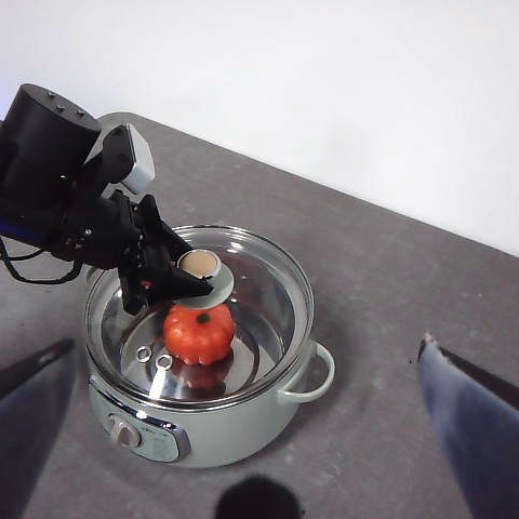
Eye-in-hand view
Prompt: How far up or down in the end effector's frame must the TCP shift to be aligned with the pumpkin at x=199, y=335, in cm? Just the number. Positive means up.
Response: -20.3

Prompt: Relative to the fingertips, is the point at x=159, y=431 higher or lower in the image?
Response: lower

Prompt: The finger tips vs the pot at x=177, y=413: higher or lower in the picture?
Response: higher

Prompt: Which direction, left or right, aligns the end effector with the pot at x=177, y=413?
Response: left

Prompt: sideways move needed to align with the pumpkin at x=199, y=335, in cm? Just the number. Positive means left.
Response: 5.5

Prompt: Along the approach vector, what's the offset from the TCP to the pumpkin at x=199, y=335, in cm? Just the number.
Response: 35.5

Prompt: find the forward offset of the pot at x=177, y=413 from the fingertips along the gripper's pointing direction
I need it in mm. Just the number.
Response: 241

